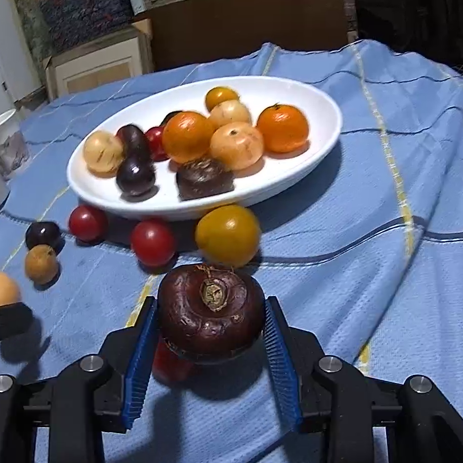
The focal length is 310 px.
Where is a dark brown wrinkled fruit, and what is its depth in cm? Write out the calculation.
Position in the image: (211, 309)
Opposite edges: (159, 313), (264, 313)
Size in the image = 264 - 159 = 105 px
Actual size ≈ 3.9 cm
Depth = focal length · actual size / size in the image = 310 · 3.9 / 105 = 11.5 cm
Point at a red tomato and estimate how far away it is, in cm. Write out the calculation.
Position in the image: (153, 239)
Opposite edges: (140, 222), (166, 263)
Size in the image = √((166 - 140)² + (263 - 222)²) = 49 px
Actual size ≈ 3.1 cm
Depth = focal length · actual size / size in the image = 310 · 3.1 / 49 = 19.6 cm
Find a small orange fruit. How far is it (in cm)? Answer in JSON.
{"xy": [282, 124], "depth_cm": 23.4}
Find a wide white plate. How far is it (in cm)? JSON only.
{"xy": [259, 92], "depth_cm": 33.7}
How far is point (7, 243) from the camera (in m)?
0.264
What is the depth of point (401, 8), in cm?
215.1
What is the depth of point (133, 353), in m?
0.082
